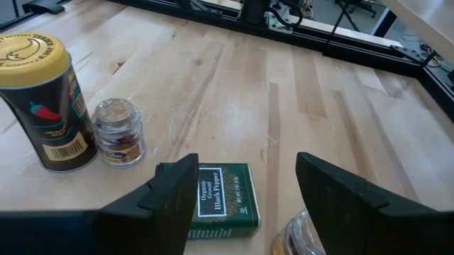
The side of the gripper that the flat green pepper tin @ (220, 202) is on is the left.
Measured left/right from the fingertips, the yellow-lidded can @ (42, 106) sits 13.5 centimeters to the left.
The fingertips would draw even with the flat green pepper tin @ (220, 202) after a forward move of 5.0 centimeters.
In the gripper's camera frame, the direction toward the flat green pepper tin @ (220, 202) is down.
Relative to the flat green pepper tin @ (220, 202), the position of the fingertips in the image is higher.
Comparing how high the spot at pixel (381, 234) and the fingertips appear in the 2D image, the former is lower.
